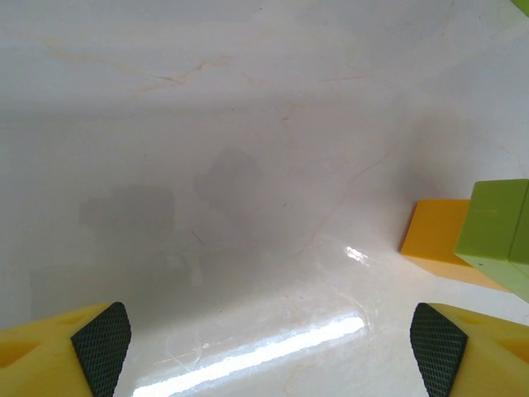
1. The orange brick at pixel (436,238), left or right of the fingertips, and how much, in mm? No need to be exact. Answer in JSON. Positive means left.
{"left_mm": -77}
